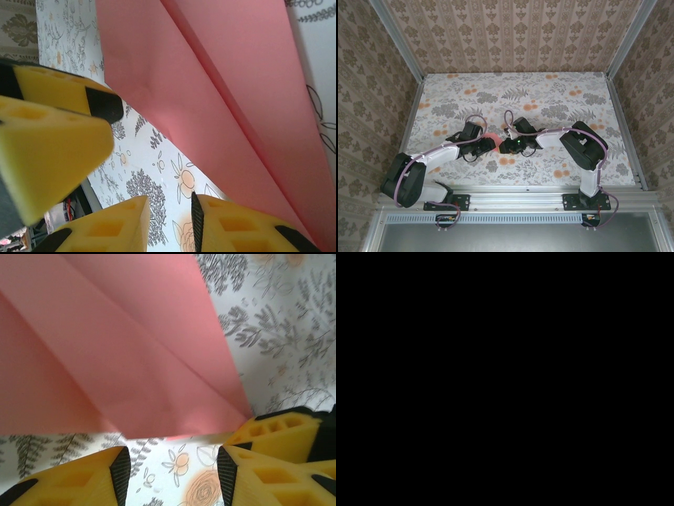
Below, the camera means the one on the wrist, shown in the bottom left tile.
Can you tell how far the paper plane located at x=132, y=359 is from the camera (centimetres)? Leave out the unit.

10.2

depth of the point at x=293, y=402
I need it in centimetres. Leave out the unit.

20.6

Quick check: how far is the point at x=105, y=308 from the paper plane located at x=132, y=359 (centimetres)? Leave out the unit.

2.6

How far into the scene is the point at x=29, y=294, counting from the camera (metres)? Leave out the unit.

0.077

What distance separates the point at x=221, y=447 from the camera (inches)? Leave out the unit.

3.4

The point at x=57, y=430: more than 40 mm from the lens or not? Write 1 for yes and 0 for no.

1

